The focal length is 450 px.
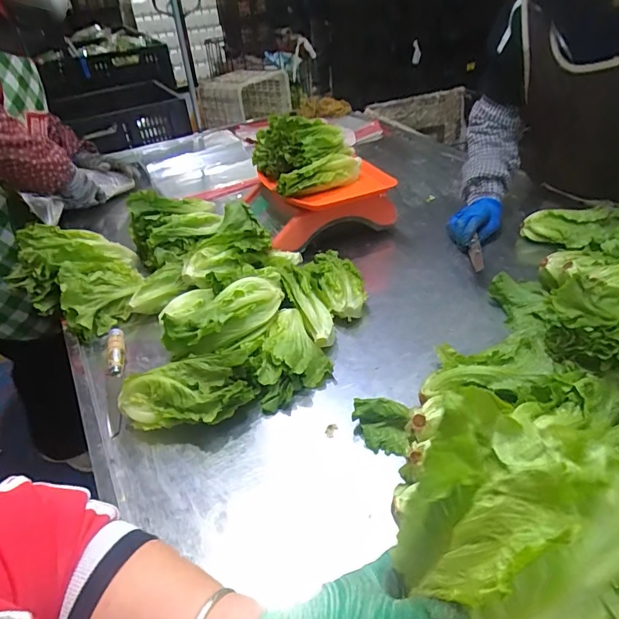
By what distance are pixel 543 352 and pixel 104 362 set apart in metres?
0.689

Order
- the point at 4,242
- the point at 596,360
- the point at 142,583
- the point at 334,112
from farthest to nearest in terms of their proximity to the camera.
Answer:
the point at 334,112
the point at 4,242
the point at 596,360
the point at 142,583

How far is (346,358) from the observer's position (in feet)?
2.312

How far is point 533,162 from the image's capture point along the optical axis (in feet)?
3.482

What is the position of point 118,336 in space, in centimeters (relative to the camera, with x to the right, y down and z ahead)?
(-31.0, 4.4, 73.0)

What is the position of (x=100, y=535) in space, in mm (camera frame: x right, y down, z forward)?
(-138, 148, 295)

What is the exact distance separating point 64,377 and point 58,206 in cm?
58.4

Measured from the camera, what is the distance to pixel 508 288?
0.769 meters

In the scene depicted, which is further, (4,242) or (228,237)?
(4,242)

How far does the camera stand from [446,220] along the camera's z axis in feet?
3.310

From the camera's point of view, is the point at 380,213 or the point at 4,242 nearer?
the point at 380,213

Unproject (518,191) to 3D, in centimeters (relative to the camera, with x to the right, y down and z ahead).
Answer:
(52.3, -29.5, 112.1)

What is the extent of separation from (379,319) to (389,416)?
0.234m

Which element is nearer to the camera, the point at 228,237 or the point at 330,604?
the point at 330,604

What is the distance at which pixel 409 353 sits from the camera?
69.2 cm

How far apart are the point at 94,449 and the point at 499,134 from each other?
0.992 meters

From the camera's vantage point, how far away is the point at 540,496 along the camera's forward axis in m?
0.202

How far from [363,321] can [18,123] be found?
29.83 inches

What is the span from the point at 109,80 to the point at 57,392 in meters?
1.298

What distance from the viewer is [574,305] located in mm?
504

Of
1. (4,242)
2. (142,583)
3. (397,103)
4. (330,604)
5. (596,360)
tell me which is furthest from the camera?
(397,103)

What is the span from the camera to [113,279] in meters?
0.806

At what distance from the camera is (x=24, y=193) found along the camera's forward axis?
38.73 inches
